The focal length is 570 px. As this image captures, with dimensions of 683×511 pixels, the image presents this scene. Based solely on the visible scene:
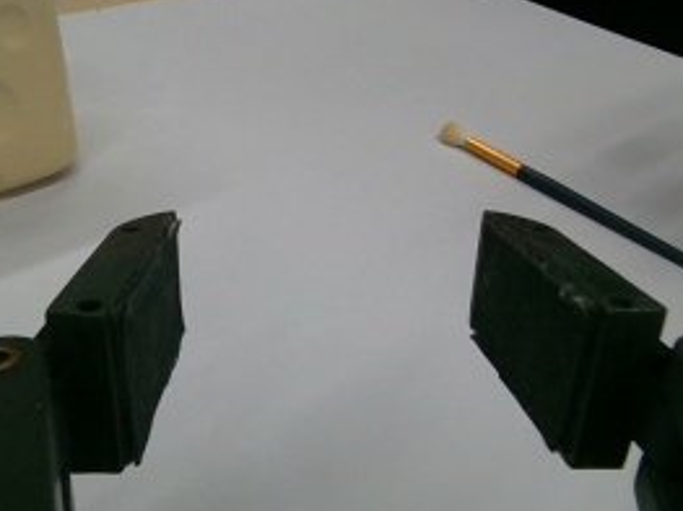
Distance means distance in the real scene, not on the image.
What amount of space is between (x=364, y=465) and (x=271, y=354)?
0.171 feet

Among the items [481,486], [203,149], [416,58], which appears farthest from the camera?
[416,58]

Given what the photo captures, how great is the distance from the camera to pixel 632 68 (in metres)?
0.482

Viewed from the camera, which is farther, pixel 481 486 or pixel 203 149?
pixel 203 149

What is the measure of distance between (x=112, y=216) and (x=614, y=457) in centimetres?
22.3

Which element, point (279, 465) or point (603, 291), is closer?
point (603, 291)

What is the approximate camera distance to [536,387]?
9.1cm

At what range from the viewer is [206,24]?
1.412 feet

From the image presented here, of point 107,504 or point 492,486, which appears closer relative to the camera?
point 107,504

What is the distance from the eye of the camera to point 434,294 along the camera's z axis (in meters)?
0.244

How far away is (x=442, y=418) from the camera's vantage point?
19.8cm

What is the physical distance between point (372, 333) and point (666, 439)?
150 mm

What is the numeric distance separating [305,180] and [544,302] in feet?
0.709

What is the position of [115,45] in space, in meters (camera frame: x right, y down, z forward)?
(-0.159, -0.148, 0.382)

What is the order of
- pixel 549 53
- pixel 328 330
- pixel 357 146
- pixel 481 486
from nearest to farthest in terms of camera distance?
pixel 481 486
pixel 328 330
pixel 357 146
pixel 549 53

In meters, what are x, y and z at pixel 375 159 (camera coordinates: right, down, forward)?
(0.018, -0.054, 0.319)

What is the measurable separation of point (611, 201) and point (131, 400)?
0.307 metres

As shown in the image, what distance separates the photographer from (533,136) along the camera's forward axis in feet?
1.204

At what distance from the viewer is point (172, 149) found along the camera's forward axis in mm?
296

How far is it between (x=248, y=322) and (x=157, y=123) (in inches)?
6.17

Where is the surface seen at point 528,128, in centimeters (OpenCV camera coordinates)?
(12.0, -8.2, 37.4)

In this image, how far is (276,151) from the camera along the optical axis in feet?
1.012

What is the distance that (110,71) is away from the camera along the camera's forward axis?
35.3 centimetres
